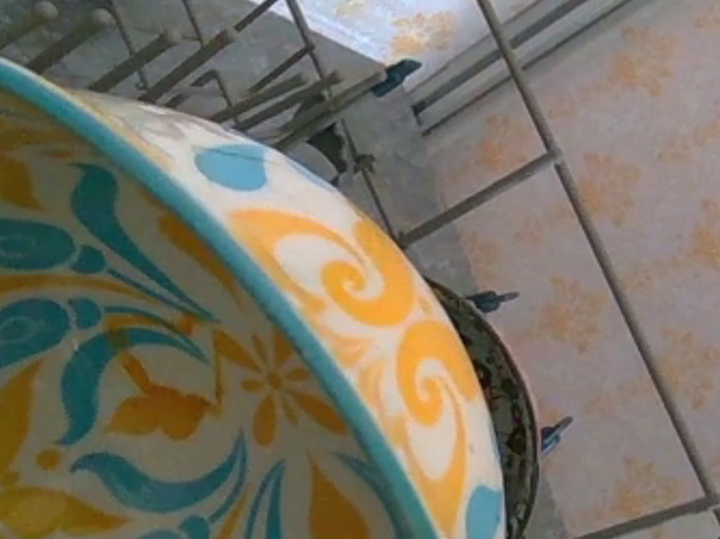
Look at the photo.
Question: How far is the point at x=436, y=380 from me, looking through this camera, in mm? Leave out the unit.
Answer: 82

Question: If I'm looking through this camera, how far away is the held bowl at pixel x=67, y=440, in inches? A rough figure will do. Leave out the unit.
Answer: 6

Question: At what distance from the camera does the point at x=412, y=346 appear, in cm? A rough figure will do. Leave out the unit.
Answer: 8

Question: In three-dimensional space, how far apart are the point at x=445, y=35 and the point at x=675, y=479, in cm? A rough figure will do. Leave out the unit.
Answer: 36

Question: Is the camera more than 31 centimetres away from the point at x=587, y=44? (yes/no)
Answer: Yes.

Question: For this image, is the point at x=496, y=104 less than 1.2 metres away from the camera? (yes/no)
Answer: Yes.

